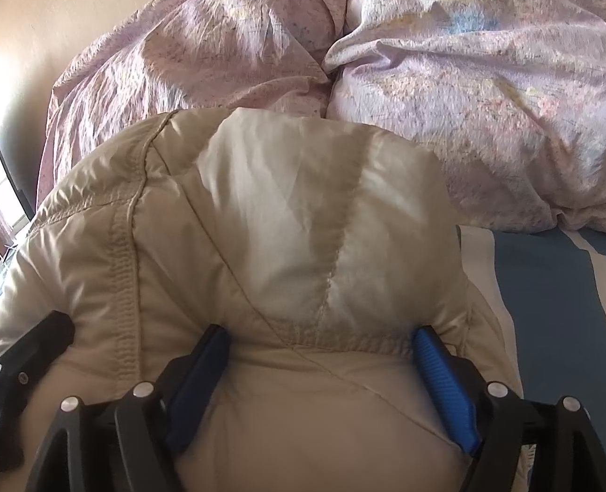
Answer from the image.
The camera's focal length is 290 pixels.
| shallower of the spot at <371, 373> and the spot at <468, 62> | The spot at <371, 373> |
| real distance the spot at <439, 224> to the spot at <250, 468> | 4.4 inches |
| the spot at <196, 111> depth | 5.9 inches |
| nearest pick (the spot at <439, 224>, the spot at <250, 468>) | The spot at <250, 468> |
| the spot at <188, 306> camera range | 4.3 inches |
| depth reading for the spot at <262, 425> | 3.3 inches |
